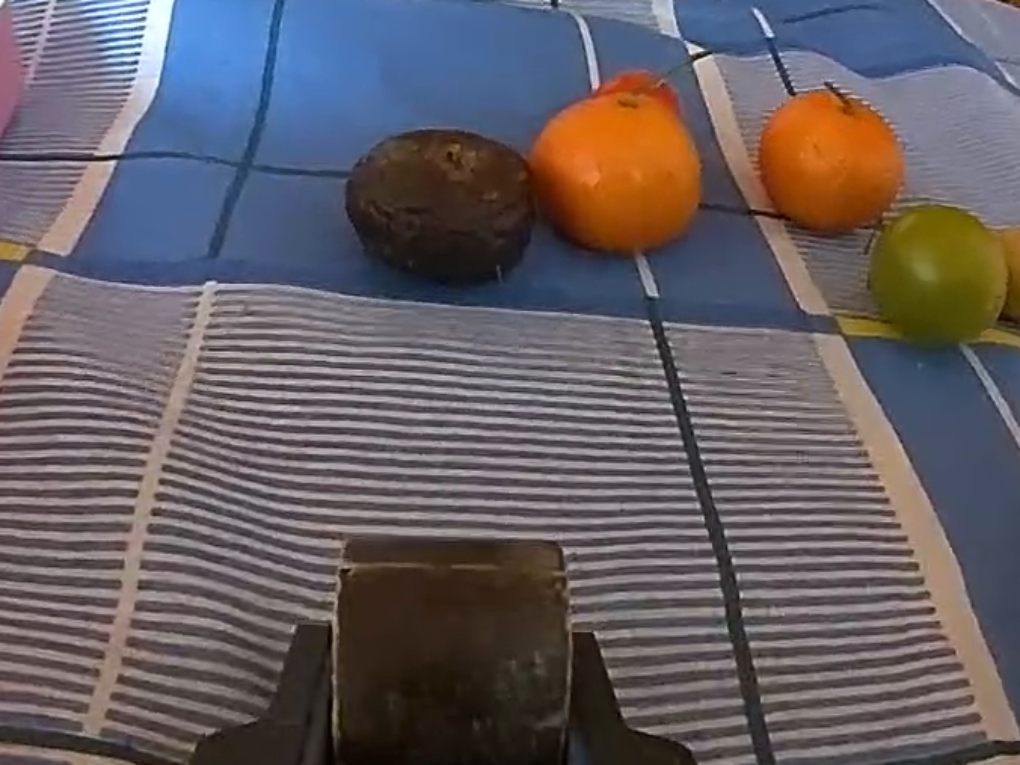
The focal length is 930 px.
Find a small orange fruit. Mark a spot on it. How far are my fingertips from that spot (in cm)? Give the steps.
Where the fingertips would meet: at (436, 656), depth ≈ 13.1 cm
Small orange fruit: at (617, 157), depth ≈ 19.4 cm
Ahead = object depth − fingertip depth = 19.4 − 13.1 = 6.3 cm
Right of the fingertips ≈ 3.9 cm
Down from the fingertips ≈ -9.1 cm
Straight-line distance = √(ahead² + right² + down²) = √(6.3² + 3.9² + (-9.1)²) = 11.7 cm
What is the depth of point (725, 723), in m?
0.12
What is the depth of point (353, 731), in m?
0.10
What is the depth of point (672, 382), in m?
0.18
